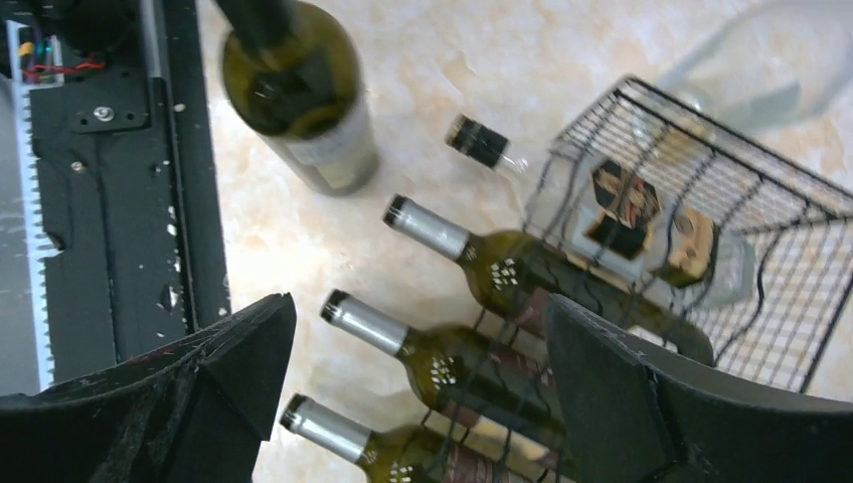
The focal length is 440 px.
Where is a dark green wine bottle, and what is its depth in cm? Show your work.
Location: (478, 382)
Opposite edges: (437, 411), (478, 333)
Apparent size = sqrt((478 - 437)^2 + (411 - 333)^2) = 88 px
Physical size ≈ 6.9 cm
Distance from the camera = focal length * physical size / apparent size = 440 * 6.9 / 88 = 34.5 cm
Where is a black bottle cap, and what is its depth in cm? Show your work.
Location: (469, 138)
Opposite edges: (451, 127), (501, 155)
Apparent size = sqrt((501 - 451)^2 + (155 - 127)^2) = 57 px
Physical size ≈ 4.8 cm
Distance from the camera = focal length * physical size / apparent size = 440 * 4.8 / 57 = 37.1 cm
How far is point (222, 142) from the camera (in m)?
0.411
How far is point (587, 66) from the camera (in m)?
0.440
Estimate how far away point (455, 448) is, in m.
0.349
